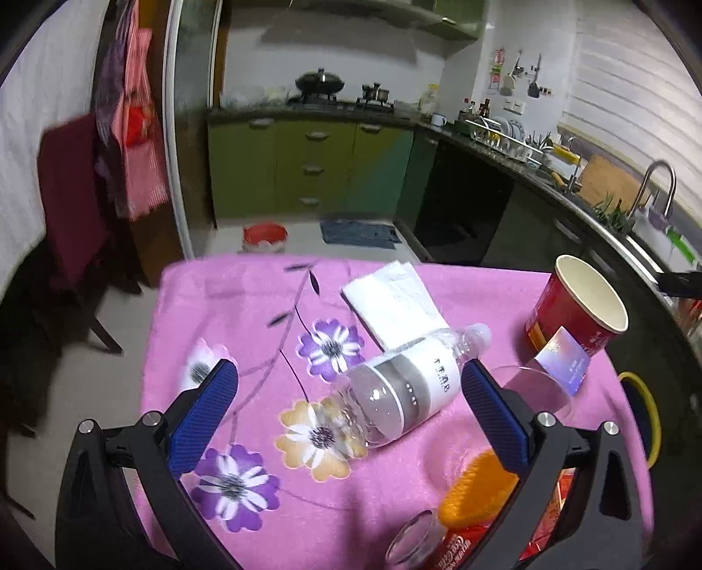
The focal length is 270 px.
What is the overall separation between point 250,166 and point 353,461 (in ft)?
5.174

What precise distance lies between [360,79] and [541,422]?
2.184m

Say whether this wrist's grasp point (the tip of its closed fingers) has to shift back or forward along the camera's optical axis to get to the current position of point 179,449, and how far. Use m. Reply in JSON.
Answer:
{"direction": "back", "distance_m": 0.072}

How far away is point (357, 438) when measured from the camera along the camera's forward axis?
7.42 inches

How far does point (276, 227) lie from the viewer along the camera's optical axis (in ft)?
4.497

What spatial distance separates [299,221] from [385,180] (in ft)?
2.094

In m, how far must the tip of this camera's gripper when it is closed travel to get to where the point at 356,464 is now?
0.111

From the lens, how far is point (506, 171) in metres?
0.903

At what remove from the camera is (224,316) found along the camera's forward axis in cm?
25.3

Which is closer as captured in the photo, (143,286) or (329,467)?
(329,467)

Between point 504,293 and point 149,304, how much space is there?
144.0 centimetres

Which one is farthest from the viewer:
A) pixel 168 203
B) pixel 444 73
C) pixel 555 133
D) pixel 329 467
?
pixel 444 73

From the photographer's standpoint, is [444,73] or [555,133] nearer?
[555,133]

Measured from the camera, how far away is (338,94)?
5.304 ft

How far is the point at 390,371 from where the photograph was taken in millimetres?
180

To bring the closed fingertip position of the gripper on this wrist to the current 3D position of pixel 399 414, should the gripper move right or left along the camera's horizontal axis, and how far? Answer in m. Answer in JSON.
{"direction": "right", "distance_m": 0.034}

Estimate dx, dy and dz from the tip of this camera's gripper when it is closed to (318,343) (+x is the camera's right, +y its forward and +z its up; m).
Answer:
(-0.029, 0.122, -0.019)

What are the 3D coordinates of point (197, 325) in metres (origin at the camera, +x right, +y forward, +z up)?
(-0.153, 0.240, -0.039)

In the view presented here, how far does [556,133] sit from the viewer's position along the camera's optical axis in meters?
1.009

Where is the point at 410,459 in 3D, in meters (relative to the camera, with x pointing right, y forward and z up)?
(0.049, 0.181, -0.138)

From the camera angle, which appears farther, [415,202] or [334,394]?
[415,202]

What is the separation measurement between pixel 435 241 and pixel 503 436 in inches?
59.89

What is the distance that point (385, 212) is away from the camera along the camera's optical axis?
1876 mm

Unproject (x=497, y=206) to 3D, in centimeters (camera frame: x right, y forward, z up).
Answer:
(63.4, 99.2, 34.3)

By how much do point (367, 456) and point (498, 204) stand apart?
44.38 inches

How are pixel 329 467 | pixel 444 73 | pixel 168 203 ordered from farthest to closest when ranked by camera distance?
1. pixel 444 73
2. pixel 168 203
3. pixel 329 467

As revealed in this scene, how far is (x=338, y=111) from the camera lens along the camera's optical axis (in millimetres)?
1299
